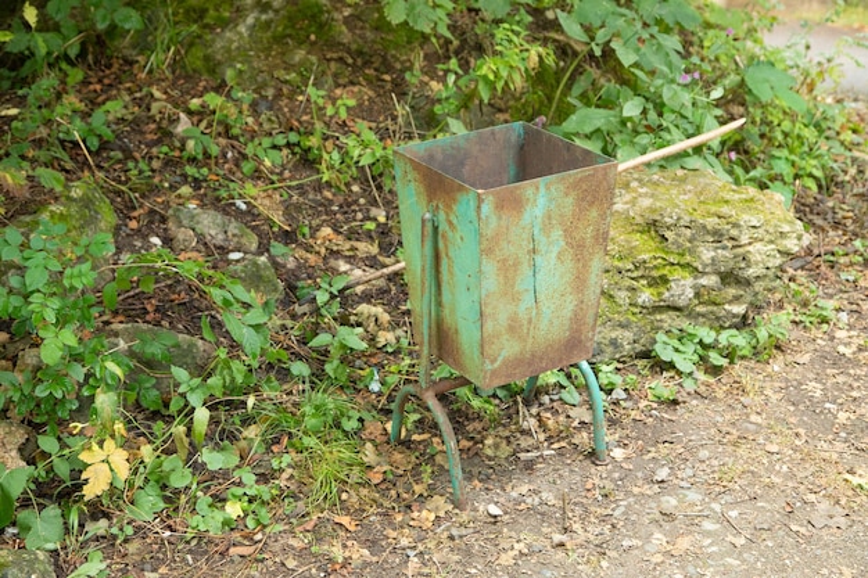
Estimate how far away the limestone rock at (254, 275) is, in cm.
427.0
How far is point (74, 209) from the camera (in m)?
4.188
